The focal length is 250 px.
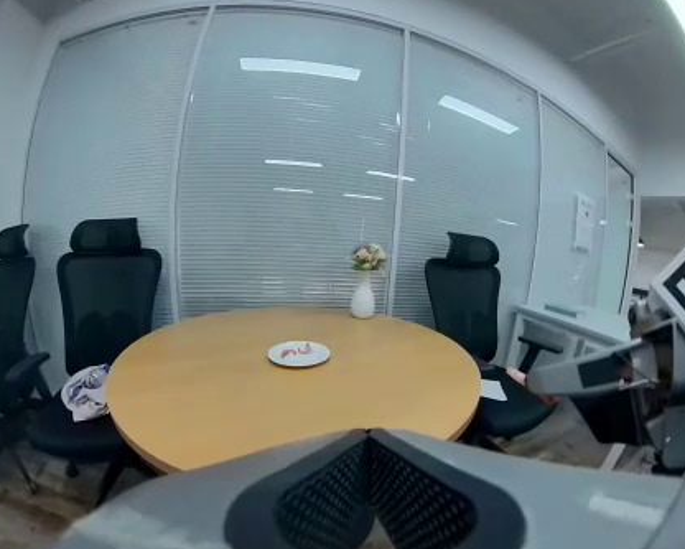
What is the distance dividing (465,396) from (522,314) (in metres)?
1.318

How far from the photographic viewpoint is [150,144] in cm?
99.6

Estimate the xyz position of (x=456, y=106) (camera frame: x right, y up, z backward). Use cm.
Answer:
(64.2, 99.1, -122.9)

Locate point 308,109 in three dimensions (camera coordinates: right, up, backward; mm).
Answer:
(-171, 813, -1121)

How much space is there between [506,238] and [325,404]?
1.508 meters

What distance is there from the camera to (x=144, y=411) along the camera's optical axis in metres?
0.311

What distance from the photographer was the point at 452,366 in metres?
0.563

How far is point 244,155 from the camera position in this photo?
3.614 feet

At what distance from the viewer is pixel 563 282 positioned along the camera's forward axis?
4.998 ft

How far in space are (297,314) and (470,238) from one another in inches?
35.69

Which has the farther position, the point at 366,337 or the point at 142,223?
the point at 142,223

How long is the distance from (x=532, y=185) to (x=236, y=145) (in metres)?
1.785

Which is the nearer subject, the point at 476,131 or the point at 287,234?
the point at 287,234

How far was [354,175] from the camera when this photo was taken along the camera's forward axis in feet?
3.912

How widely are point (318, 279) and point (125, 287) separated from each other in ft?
2.954

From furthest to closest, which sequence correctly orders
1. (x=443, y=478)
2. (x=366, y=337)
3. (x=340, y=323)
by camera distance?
(x=340, y=323), (x=366, y=337), (x=443, y=478)

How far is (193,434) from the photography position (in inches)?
11.24

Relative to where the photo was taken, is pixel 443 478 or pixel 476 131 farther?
pixel 476 131

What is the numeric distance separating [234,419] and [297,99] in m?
1.334

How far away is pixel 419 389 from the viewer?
45.2 cm

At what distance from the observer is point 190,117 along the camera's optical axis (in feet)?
3.374

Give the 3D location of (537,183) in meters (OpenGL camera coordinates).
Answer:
(1.311, 0.652, -1.384)

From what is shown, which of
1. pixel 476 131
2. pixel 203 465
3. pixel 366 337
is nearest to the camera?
pixel 203 465
